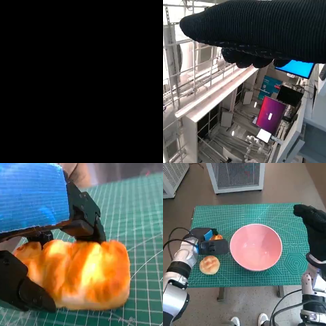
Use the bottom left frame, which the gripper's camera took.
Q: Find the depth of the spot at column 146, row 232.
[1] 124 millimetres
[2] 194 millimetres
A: 2
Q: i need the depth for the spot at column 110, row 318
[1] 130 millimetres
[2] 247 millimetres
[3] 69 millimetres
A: 1
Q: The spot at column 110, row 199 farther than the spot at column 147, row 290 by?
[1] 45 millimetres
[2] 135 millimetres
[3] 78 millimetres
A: 2
